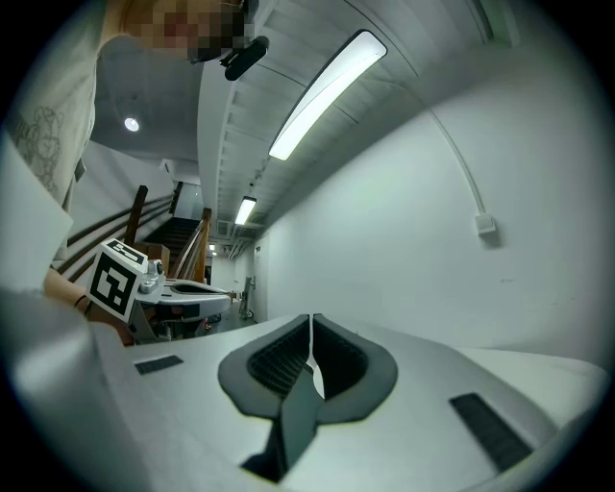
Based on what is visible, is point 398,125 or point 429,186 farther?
point 398,125

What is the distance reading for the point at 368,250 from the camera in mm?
982

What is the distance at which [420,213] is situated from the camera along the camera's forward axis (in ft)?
2.293

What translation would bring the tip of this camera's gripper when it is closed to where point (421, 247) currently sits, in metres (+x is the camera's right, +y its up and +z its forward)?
(0.624, 0.038, 0.577)

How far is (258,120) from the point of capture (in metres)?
1.127

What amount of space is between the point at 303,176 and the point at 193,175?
12.302 ft

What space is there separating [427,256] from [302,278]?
4.228 feet

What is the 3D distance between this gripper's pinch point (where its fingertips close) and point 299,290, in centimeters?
167.2

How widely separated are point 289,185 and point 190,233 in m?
3.420

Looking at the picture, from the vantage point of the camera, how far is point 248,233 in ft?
13.344

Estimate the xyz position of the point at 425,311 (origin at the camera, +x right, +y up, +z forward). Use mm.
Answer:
(619, -359, 613)

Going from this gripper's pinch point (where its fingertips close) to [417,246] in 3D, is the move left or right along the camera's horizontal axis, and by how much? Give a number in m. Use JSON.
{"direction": "right", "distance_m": 0.613}

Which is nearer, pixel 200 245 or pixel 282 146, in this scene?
pixel 282 146

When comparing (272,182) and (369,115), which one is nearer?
(369,115)

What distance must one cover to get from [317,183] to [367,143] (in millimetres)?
714

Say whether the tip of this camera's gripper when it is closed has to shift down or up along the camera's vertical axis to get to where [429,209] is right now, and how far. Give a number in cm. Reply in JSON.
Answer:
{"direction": "up", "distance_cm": 25.0}

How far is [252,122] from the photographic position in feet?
3.728

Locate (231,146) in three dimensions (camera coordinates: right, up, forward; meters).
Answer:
(-0.915, 1.152, 1.392)

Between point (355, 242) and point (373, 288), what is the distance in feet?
1.213

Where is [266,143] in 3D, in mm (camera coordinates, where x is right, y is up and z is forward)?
(-485, 1156, 1429)

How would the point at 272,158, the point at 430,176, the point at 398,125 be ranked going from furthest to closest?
the point at 272,158 > the point at 398,125 > the point at 430,176

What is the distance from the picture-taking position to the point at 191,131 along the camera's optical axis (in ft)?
6.681

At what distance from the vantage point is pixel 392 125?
83.5 centimetres

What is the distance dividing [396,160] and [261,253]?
292.1 centimetres

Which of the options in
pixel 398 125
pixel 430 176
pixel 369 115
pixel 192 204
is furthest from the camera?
pixel 192 204

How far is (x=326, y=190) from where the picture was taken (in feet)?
4.811

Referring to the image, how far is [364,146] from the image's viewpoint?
3.494 feet
